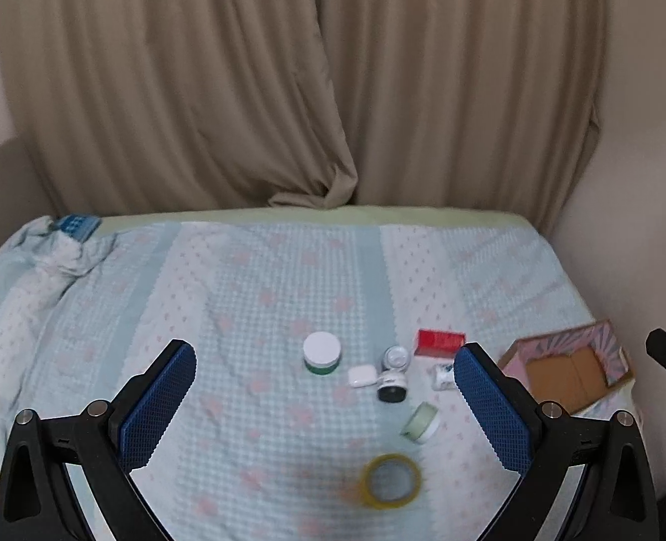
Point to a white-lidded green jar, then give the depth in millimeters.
column 322, row 353, 548 mm
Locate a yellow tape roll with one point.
column 391, row 480
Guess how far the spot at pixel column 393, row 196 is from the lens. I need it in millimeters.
around 972 mm
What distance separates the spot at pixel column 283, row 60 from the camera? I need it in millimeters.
around 617 mm
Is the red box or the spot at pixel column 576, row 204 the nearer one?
the red box
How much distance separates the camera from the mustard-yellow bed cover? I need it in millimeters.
can't see any mustard-yellow bed cover
